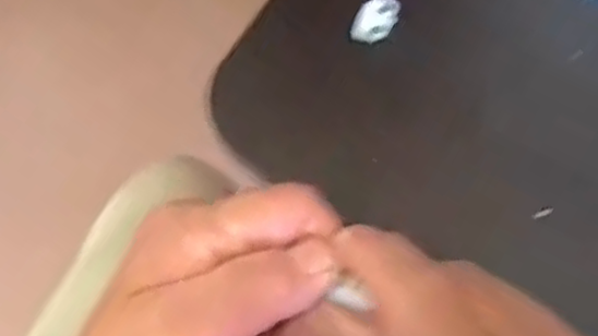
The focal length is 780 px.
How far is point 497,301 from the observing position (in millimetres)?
207

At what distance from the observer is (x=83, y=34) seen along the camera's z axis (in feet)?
4.499

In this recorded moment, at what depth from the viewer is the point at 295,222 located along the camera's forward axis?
243 millimetres

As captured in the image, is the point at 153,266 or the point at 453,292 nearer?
the point at 453,292

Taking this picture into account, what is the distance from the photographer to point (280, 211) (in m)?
0.243

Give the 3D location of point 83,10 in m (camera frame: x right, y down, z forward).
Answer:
(-0.374, -0.274, 1.368)

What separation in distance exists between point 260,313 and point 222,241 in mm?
25

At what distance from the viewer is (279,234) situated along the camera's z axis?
0.240 metres

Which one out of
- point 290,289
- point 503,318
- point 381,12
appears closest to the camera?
point 503,318

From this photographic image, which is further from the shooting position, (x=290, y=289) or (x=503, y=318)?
(x=290, y=289)

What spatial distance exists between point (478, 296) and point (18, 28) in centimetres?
130.0

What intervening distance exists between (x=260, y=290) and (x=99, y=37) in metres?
1.230

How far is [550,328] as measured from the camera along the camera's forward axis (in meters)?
0.206

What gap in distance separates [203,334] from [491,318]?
78 millimetres

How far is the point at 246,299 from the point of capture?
0.222 metres

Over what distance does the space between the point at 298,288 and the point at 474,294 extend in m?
0.052

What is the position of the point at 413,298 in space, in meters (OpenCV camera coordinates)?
(0.030, 0.035, 0.205)

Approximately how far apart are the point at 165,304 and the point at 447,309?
78 mm

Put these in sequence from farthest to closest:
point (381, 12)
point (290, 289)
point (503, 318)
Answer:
point (381, 12)
point (290, 289)
point (503, 318)

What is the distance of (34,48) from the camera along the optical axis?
136.6 cm

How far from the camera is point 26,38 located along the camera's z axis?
136.2 centimetres

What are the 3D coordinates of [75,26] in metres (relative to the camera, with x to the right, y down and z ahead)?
(-0.387, -0.246, 1.367)
